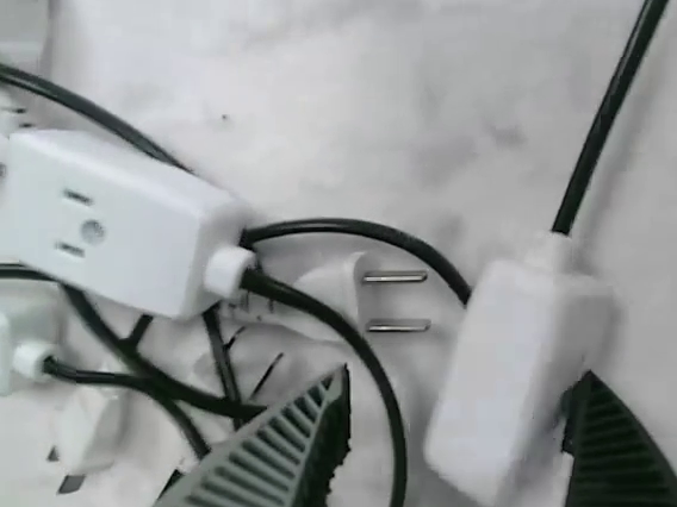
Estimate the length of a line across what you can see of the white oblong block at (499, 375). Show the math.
Real size ≈ 2.5 cm
Edge pixels: (451, 356), (560, 400)
Size in the image = √((560 − 451)² + (400 − 356)²) = 118 px
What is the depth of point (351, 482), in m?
0.148
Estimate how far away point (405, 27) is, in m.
0.111
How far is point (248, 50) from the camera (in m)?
0.118
